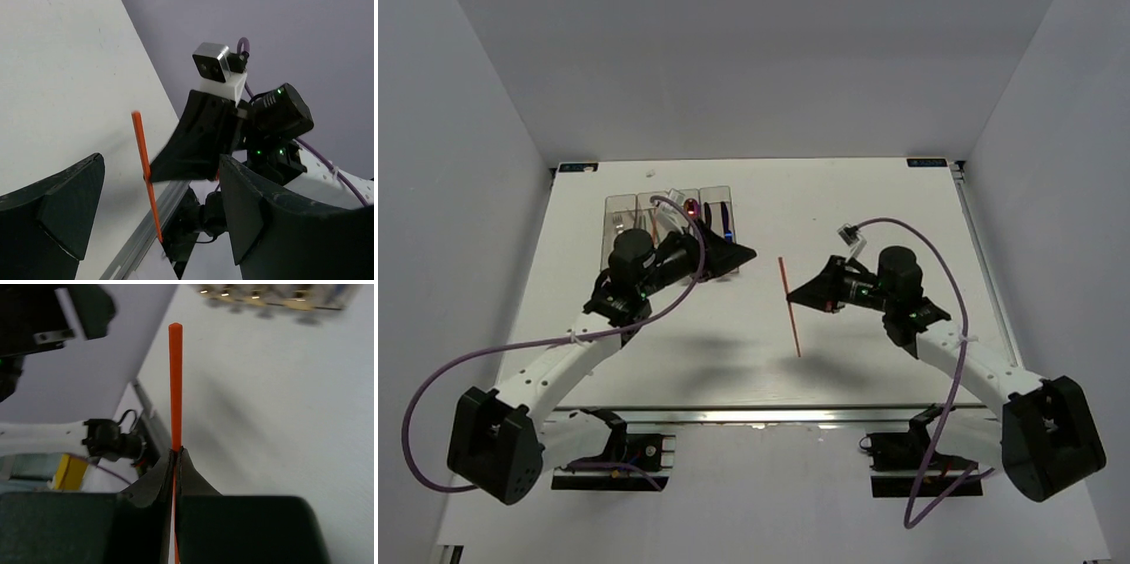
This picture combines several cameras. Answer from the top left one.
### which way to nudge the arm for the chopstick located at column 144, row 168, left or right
left

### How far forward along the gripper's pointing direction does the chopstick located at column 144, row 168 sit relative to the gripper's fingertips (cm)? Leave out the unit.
5.3

